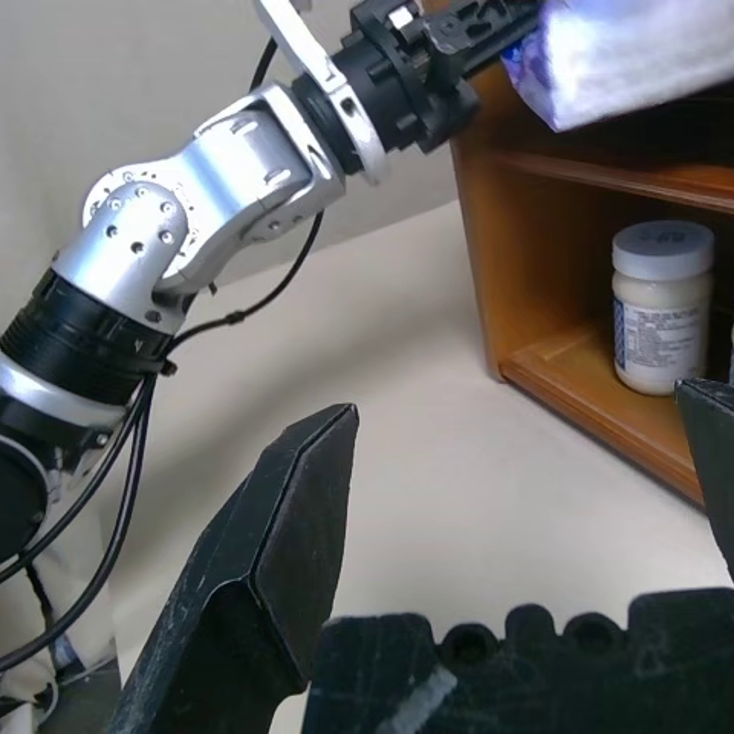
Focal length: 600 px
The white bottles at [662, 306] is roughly 5.1 cm across.
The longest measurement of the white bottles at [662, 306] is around 10.2 cm.
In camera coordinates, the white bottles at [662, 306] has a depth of 33.0 cm.
